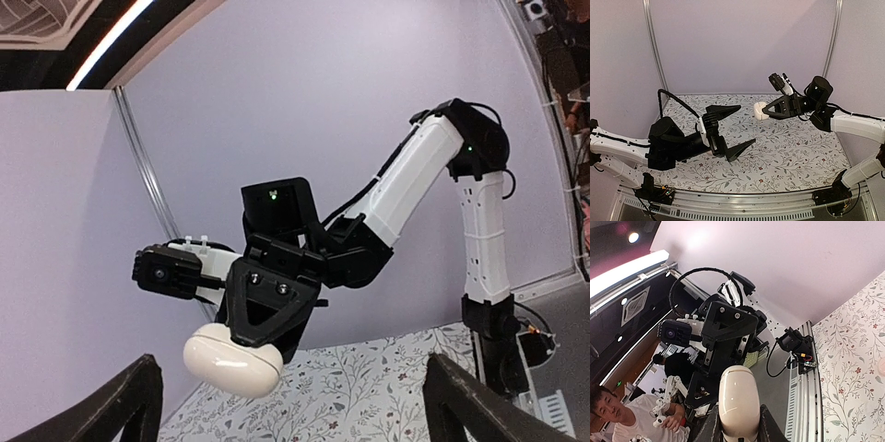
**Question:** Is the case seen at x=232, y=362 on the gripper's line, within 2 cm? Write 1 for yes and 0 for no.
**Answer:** 0

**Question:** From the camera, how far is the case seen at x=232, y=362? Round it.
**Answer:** About 14 cm

